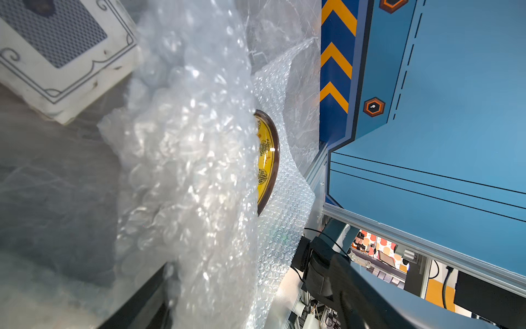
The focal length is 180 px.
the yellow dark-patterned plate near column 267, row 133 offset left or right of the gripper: Right: 1.4 centimeters.
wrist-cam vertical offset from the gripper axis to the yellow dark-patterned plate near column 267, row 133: Up: 0.7 centimeters.
